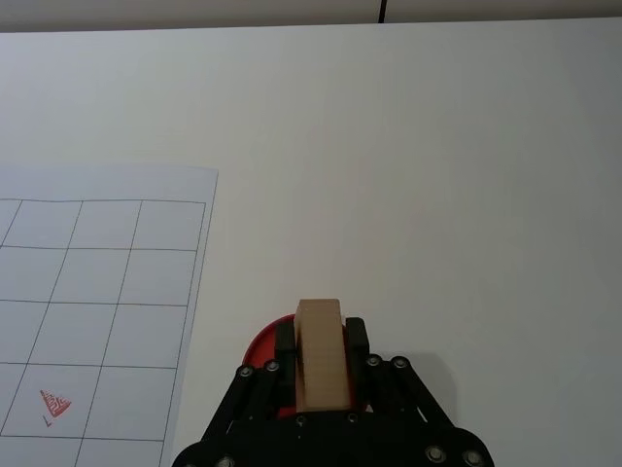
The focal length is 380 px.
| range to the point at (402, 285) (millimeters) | 224 |
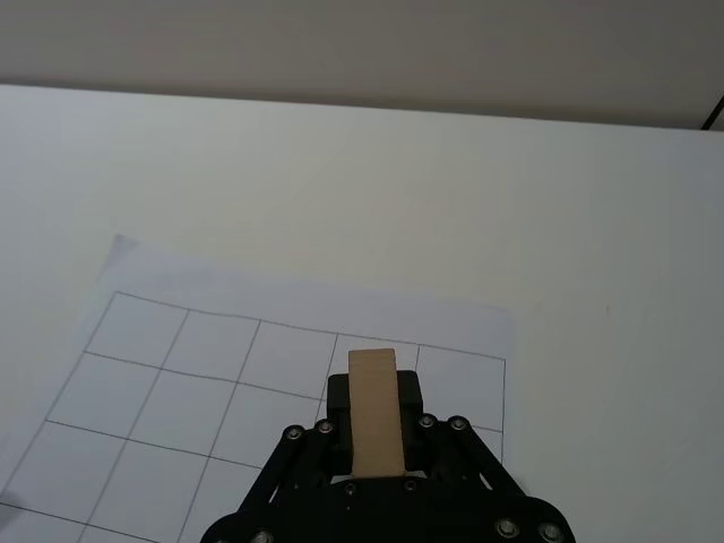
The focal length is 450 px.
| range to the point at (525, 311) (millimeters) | 223 |
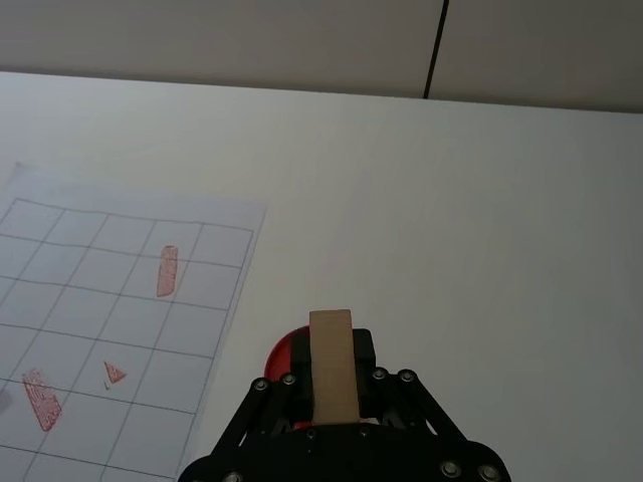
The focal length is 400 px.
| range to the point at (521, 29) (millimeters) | 325 |
